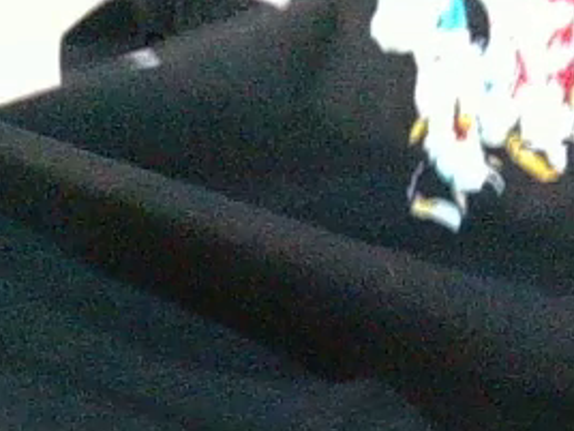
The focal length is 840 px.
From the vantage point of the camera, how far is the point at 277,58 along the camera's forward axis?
25.5cm

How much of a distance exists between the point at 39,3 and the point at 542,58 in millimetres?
268

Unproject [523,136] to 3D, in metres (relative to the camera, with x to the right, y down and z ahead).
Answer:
(0.075, -0.025, 0.269)

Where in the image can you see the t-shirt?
(249, 329)

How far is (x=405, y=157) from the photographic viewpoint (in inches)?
10.40

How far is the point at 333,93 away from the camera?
262 millimetres

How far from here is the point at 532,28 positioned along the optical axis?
0.275m

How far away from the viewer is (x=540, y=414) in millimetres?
242

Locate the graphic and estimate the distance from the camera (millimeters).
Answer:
(549, 50), 275 millimeters

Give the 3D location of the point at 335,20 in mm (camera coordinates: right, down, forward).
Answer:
(15, -60, 265)

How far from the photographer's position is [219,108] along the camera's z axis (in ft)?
0.808

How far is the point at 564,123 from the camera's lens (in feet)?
0.890

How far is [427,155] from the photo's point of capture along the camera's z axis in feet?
0.869
